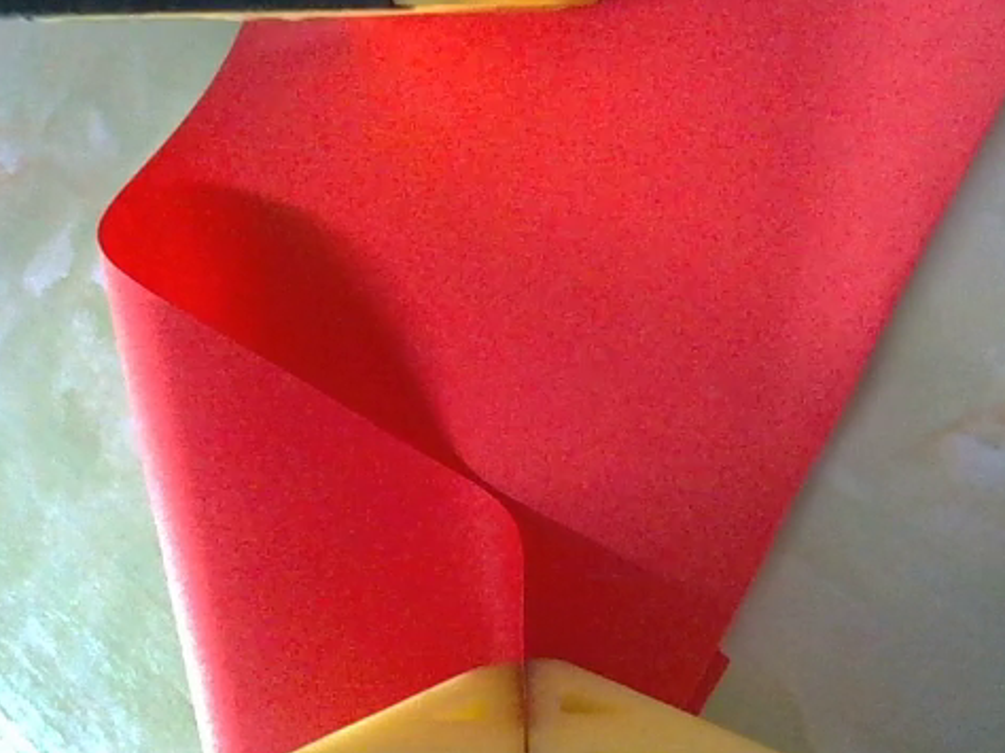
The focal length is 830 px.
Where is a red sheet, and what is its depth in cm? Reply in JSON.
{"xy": [499, 304], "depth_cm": 10.0}
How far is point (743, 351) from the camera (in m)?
0.087
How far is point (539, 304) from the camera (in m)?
0.098
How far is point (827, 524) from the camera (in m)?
0.084
